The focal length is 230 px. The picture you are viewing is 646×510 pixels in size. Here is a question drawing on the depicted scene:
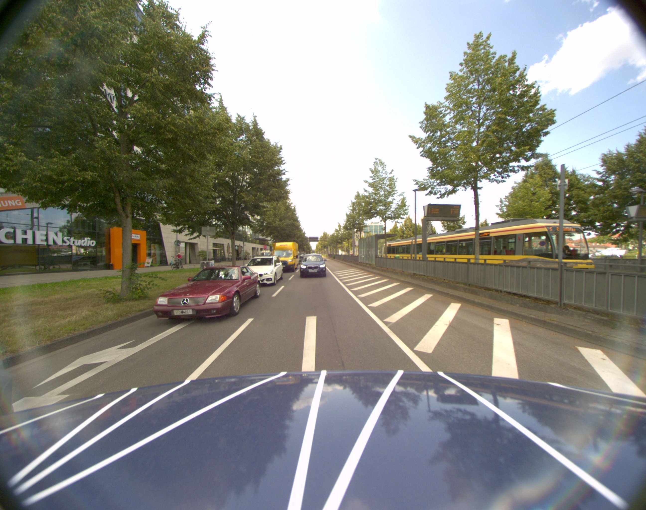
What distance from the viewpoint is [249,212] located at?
54.1 ft

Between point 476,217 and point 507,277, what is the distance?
2.54 meters

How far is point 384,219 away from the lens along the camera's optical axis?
1728 cm

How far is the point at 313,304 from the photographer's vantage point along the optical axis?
7.60 metres

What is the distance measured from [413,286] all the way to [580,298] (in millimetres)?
5915

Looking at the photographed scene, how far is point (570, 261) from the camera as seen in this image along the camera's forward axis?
11.1 metres

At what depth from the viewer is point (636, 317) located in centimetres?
361

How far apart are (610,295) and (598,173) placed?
2803 centimetres

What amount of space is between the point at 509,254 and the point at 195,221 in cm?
2186

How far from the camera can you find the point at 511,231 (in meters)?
13.5

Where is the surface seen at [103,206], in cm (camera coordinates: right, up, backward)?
(-798, 186, -820)

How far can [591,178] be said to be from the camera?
2149 centimetres

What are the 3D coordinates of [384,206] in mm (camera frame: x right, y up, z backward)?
(4419, 3712, -16628)

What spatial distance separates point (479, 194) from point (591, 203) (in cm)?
2536

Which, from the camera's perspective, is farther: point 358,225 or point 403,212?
point 358,225

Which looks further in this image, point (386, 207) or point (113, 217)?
point (386, 207)

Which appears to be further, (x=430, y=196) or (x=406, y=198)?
(x=406, y=198)

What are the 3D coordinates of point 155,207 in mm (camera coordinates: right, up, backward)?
(-6769, 2019, -9100)

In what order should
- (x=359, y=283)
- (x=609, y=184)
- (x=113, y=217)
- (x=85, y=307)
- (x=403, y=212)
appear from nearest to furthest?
(x=85, y=307), (x=113, y=217), (x=359, y=283), (x=403, y=212), (x=609, y=184)

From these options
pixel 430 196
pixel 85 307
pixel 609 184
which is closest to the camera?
pixel 85 307

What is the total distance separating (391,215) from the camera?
1705 cm

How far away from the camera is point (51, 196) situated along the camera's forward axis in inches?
211

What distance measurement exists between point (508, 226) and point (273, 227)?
30.7m
